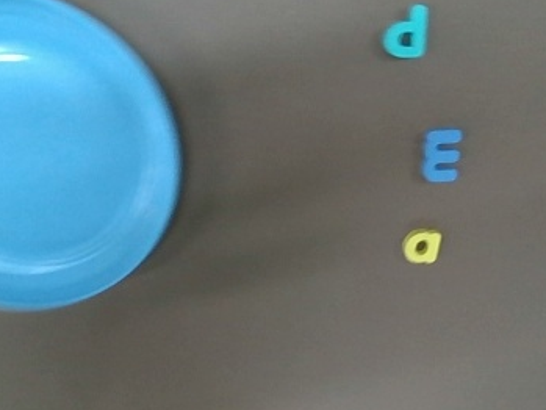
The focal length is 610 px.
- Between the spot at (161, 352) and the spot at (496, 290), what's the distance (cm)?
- 26.1 cm.
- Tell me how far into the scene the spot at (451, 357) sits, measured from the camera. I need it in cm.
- 48.3 cm.
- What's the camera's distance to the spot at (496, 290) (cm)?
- 46.7 cm.
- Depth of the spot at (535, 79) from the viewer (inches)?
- 16.3 in.
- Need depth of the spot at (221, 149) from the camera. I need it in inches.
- 15.8 in.
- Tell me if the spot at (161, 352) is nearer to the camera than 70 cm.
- Yes.
